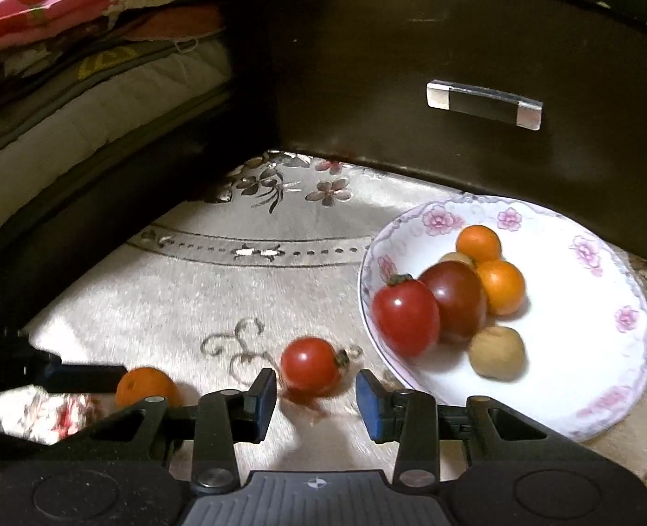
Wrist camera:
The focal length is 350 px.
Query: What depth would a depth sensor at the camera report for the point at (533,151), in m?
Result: 0.222 m
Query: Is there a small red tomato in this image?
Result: Yep
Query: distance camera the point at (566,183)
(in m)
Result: 0.217 m
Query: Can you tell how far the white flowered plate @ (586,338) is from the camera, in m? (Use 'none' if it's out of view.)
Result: 0.154 m
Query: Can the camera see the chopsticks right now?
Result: Nope
